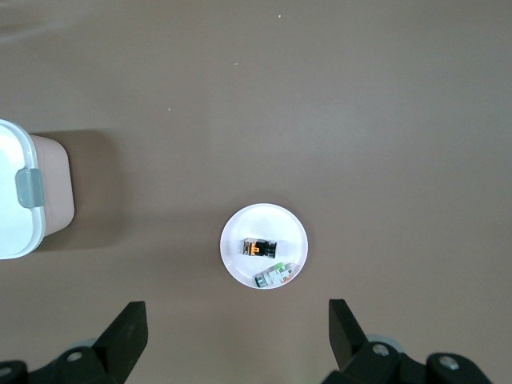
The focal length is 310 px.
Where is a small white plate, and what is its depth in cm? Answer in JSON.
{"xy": [269, 222], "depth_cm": 66.0}
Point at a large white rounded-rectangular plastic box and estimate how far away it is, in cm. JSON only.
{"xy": [36, 192], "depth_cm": 51.4}
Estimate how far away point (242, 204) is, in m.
0.661
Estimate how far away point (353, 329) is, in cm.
11.8
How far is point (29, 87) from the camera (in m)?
0.649
